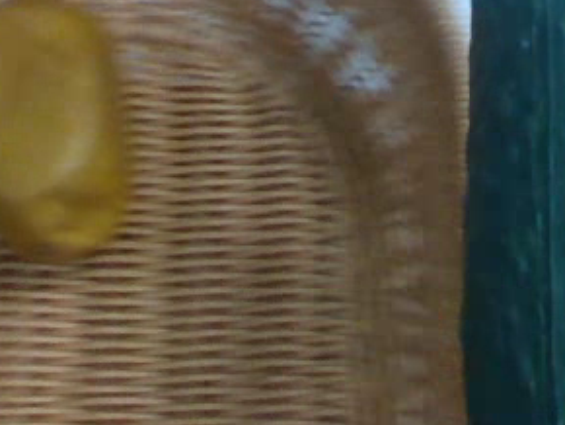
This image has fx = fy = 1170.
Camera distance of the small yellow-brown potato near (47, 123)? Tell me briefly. Estimated at 37.3 cm.
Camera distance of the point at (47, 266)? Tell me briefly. Estimated at 41.4 cm.
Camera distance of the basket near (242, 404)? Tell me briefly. Estimated at 39.0 cm.
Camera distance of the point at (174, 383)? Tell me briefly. Estimated at 39.6 cm.
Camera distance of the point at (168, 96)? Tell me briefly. Estimated at 43.0 cm.
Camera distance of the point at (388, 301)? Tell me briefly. Estimated at 39.0 cm.
